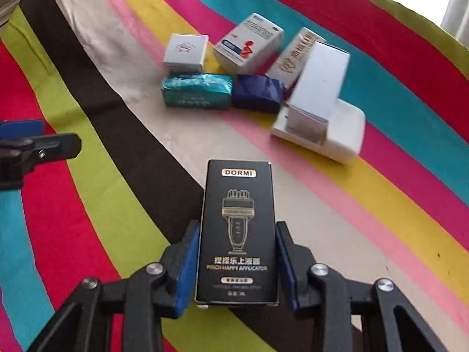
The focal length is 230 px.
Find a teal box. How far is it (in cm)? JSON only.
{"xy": [197, 90], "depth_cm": 19.2}
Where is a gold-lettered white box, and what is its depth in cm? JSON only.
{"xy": [296, 57], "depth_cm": 20.9}
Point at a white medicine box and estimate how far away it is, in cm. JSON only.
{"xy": [248, 44], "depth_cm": 19.5}
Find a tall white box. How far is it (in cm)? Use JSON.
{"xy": [321, 86], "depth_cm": 16.4}
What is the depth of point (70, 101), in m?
0.186
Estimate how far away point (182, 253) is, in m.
0.089
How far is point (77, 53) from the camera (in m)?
0.193
